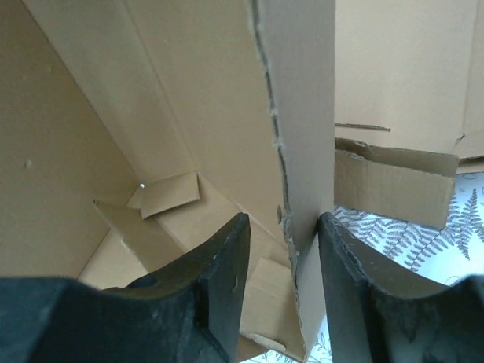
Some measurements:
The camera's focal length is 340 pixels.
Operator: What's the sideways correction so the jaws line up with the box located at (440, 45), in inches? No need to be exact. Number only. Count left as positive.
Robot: -7
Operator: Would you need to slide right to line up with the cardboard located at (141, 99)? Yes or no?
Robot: no
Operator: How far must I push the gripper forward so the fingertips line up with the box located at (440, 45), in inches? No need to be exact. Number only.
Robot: 10
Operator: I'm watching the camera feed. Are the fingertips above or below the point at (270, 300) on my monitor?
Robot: above
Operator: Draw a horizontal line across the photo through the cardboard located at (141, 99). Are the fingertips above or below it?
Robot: below
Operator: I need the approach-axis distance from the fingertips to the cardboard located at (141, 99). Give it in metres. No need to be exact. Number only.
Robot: 0.13
